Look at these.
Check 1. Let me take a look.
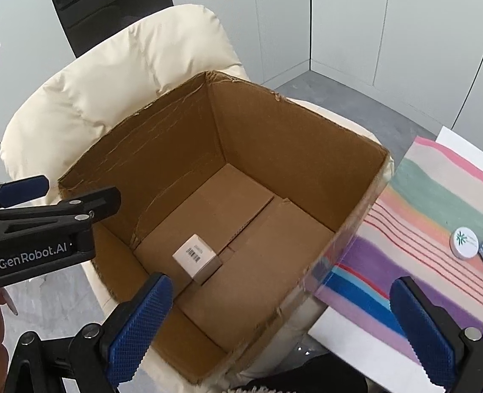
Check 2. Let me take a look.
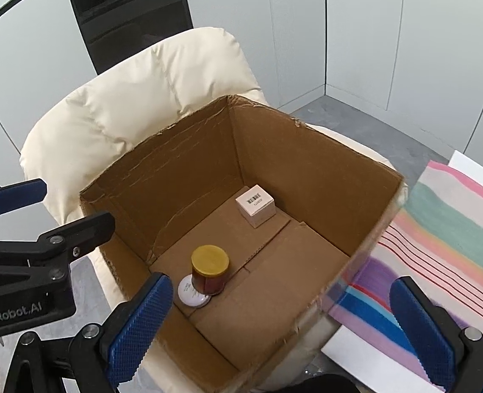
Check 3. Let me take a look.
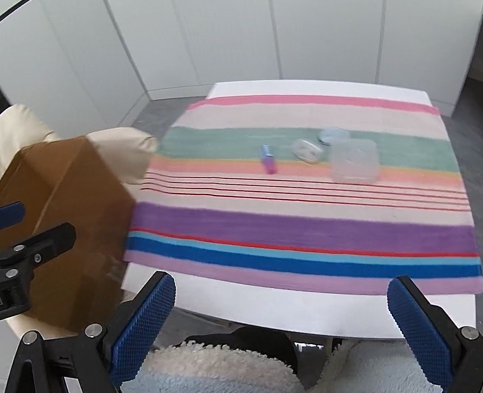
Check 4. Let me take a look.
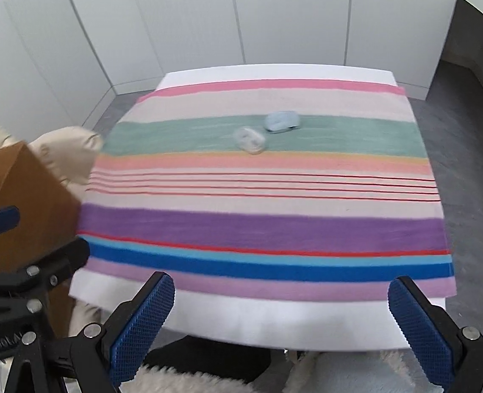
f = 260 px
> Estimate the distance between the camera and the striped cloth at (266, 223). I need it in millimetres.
About 340 mm
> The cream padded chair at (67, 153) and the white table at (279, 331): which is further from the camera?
The cream padded chair
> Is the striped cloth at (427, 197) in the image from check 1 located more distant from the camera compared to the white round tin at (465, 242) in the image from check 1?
Yes
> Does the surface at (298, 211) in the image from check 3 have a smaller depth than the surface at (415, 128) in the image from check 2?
Yes
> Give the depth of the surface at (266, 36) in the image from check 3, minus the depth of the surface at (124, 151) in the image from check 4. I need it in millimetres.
561 mm
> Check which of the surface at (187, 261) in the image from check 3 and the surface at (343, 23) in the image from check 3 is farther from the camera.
The surface at (343, 23) in the image from check 3
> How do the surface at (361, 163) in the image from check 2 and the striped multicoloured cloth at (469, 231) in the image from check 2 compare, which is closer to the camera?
The surface at (361, 163) in the image from check 2
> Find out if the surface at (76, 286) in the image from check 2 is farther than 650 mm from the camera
Yes
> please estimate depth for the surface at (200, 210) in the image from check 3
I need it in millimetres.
About 432 mm
